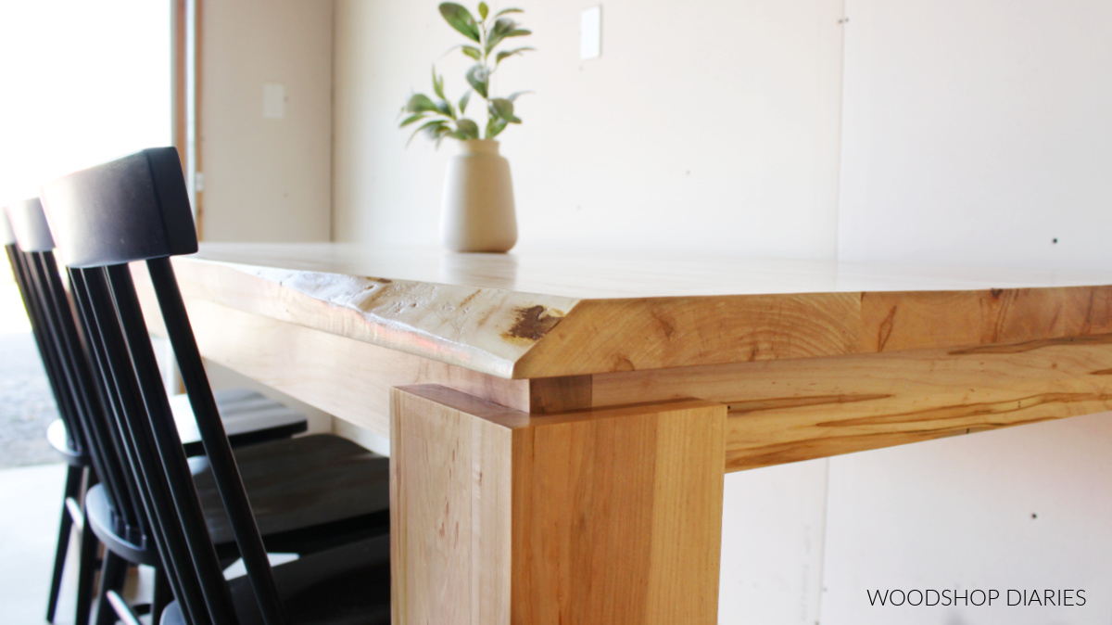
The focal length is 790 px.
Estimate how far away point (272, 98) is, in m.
2.785
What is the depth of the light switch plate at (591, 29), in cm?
172.6
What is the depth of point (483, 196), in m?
1.386
